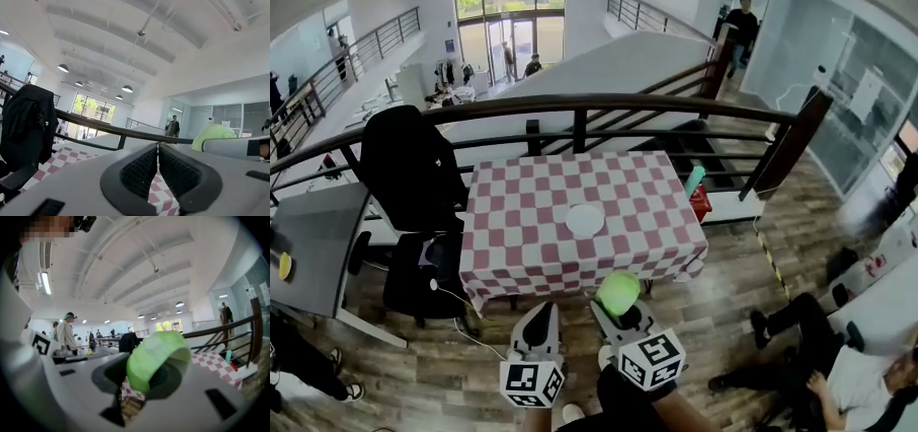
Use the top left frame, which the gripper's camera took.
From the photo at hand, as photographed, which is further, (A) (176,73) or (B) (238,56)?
(A) (176,73)

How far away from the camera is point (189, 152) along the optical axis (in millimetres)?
77

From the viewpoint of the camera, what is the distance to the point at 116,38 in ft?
10.547

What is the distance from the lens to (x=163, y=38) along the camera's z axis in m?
2.643

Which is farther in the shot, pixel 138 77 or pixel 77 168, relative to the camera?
pixel 138 77

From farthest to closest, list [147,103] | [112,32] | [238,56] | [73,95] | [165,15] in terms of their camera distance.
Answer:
[73,95] → [147,103] → [112,32] → [165,15] → [238,56]

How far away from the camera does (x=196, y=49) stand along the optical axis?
2.247 m

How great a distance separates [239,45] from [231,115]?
8.618 feet

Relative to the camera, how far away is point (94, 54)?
4.497 m

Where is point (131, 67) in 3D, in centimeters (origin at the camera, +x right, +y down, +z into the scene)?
(-21.7, -205.6, 479.0)

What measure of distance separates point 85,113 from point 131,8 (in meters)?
6.501

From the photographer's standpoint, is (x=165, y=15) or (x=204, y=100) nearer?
(x=165, y=15)

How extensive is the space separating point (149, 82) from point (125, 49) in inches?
93.24

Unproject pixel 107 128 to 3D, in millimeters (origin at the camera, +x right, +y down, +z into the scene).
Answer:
(-268, 200, 976)

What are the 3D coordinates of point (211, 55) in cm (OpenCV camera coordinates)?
(184.7, -129.1, 173.0)

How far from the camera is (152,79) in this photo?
526.3cm

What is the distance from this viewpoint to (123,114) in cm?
712.3

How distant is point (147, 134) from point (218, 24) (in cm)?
285.0

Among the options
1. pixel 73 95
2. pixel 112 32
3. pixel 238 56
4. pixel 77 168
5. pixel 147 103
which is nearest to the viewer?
pixel 77 168

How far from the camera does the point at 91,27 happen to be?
2.842 m

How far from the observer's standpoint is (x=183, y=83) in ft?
8.805

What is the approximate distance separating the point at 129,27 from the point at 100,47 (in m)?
1.979

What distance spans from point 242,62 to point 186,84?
160.5cm
